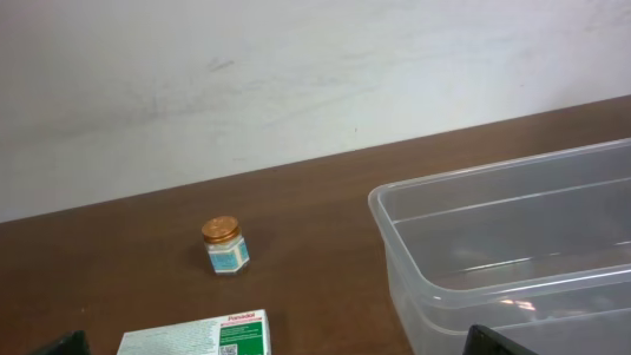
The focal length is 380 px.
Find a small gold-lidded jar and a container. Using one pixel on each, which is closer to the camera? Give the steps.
Small gold-lidded jar: at (223, 235), depth ~ 38.8 cm
Container: at (519, 237), depth ~ 32.5 cm
Depths: 32.5 < 38.8
Closer to the camera: container
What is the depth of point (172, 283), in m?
0.41
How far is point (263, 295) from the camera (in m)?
0.37
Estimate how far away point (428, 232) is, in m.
0.31
